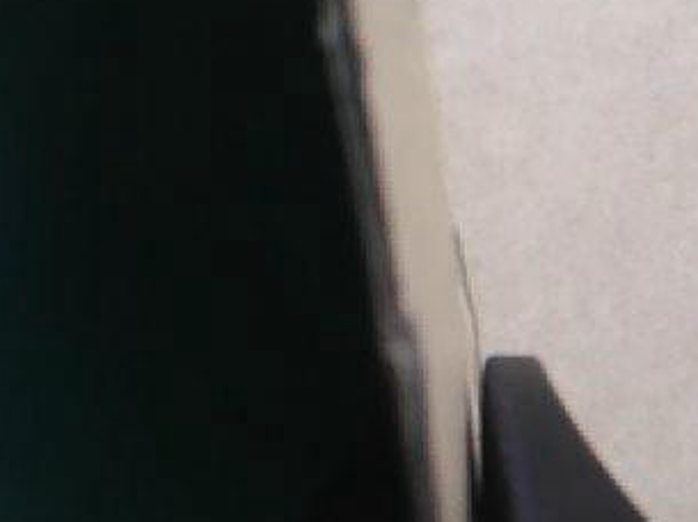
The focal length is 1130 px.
Tell me: pixel (559,452) or pixel (575,56), which is nearer the camera?
A: pixel (575,56)
B: pixel (559,452)
B: pixel (559,452)
Is the camera closer to pixel (490,236) than to pixel (673,452)?
A: Yes
B: No
A: Yes
So how far away from us is pixel (630,161) in this picture?
A: 37.6 centimeters
B: 18.8 centimeters
C: 75.4 centimeters
D: 151.1 centimeters
B: 18.8 centimeters
Depth of pixel (676,72) from the viewer?
A: 8.9 centimeters
B: 4.2 centimeters
C: 2.0 centimeters
D: 18.8 centimeters
D: 18.8 centimeters
